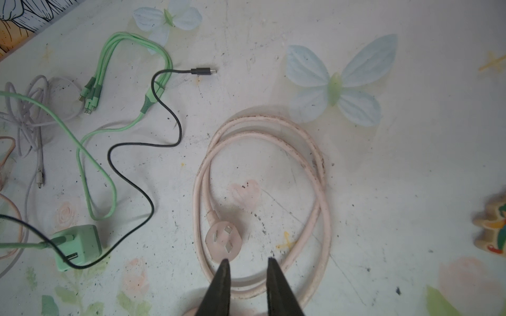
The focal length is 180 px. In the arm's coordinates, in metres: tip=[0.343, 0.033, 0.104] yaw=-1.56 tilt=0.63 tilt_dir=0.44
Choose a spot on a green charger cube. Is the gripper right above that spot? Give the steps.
Green charger cube: pixel (78, 247)
Going straight down, the gripper lands at: (272, 227)
Gap right in the picture ≈ -0.216 m
Gap up in the picture ≈ -0.024 m
Picture right, in the arm's axes = (cos(yaw), sin(yaw)) = (cos(-1.56), sin(-1.56)) = (0.011, -1.000)
Picture up, in the arm's axes = (-sin(yaw), cos(yaw)) = (1.000, 0.011)
Move = gap right × picture right + gap up × picture up = -0.216 × (0.011, -1.000) + (-0.024) × (1.000, 0.011) = (-0.026, 0.216) m
New position = tip + move = (0.343, 0.033) + (-0.026, 0.216) = (0.317, 0.249) m
Distance to move = √((-0.026)² + 0.216²) = 0.218 m
Lined up (within 0.02 m)? 0.218 ≥ 0.02, so no
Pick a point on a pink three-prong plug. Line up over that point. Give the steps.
Pink three-prong plug: pixel (223, 240)
Going straight down, the gripper lands at: (272, 227)
Gap right in the picture ≈ -0.044 m
Gap up in the picture ≈ -0.009 m
Picture right, in the arm's axes = (cos(yaw), sin(yaw)) = (cos(-1.56), sin(-1.56)) = (0.011, -1.000)
Picture up, in the arm's axes = (-sin(yaw), cos(yaw)) = (1.000, 0.011)
Move = gap right × picture right + gap up × picture up = -0.044 × (0.011, -1.000) + (-0.009) × (1.000, 0.011) = (-0.009, 0.044) m
New position = tip + move = (0.343, 0.033) + (-0.009, 0.044) = (0.334, 0.077) m
Distance to move = √((-0.009)² + 0.044²) = 0.045 m
Lined up before the move (within 0.02 m)? 0.045 ≥ 0.02, so no
